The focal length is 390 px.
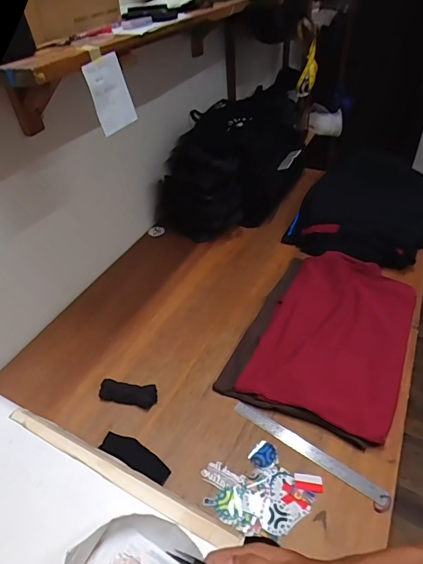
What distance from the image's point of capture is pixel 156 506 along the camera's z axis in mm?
565

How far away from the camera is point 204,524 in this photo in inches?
21.68

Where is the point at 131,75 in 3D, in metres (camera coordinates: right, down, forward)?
(-0.308, -0.792, 1.495)

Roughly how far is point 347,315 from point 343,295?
0.063 metres

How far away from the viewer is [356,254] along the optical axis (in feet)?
4.107

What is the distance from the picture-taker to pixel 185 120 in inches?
56.78

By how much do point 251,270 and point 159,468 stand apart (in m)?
0.613

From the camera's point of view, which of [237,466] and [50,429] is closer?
[50,429]

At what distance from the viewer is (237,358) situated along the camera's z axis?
93.3 centimetres

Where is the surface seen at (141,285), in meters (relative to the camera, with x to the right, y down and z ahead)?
(-0.207, 0.011, 1.158)

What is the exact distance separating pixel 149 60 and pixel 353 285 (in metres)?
1.078

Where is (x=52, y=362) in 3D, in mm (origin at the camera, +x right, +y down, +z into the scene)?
(-421, 213, 1032)

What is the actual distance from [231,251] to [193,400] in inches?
21.17

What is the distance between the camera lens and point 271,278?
3.879 ft

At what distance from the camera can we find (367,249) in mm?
1205

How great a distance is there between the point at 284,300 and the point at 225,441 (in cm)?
42.3

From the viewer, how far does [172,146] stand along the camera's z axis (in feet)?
4.591

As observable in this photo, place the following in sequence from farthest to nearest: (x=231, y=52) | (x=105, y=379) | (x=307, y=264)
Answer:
(x=231, y=52)
(x=307, y=264)
(x=105, y=379)

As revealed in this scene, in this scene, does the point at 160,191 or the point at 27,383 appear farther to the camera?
the point at 160,191

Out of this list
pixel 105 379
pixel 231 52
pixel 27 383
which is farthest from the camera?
pixel 231 52

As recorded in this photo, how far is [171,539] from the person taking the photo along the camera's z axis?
50.7 centimetres

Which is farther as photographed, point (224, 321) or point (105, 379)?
point (224, 321)

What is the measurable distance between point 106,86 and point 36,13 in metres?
0.164
